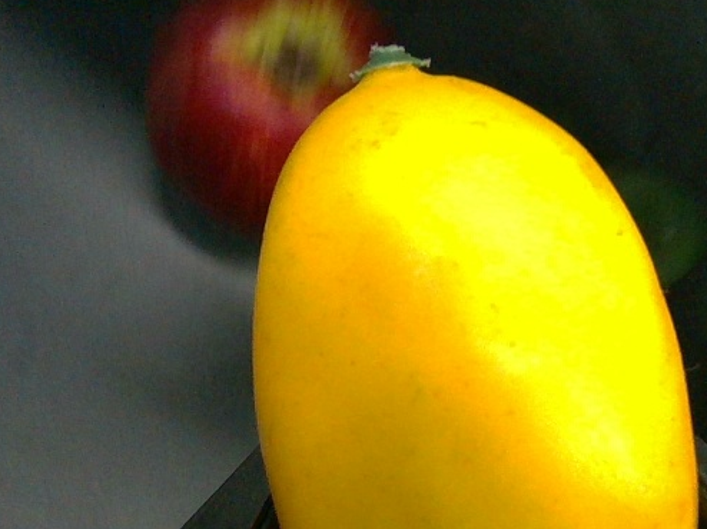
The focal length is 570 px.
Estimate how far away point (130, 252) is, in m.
0.20
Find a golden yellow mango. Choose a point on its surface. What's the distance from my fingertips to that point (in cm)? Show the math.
Where the fingertips would meet: pixel (464, 413), depth ≈ 10.0 cm
Golden yellow mango: pixel (477, 366), depth ≈ 6.0 cm
Forward = object depth − fingertip depth = 6.0 − 10.0 = -4.0 cm
Right of the fingertips ≈ -0.2 cm
Down from the fingertips ≈ -1.4 cm
Straight-line distance = √(forward² + right² + down²) = √((-4.0)² + (-0.2)² + (-1.4)²) = 4.2 cm
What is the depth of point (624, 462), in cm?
6.1
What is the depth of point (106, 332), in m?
0.20
